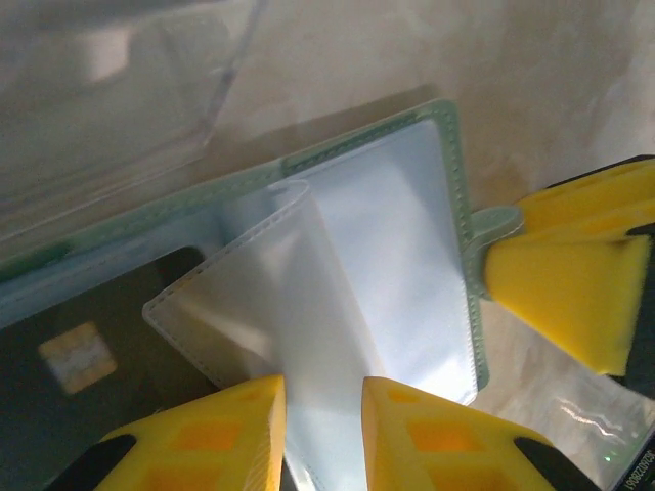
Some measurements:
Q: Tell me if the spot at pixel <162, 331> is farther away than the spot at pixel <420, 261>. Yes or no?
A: no
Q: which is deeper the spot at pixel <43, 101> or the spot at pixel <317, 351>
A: the spot at pixel <317, 351>
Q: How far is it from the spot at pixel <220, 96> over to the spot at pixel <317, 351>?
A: approximately 59 millimeters
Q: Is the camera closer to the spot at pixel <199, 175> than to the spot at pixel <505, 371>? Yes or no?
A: yes
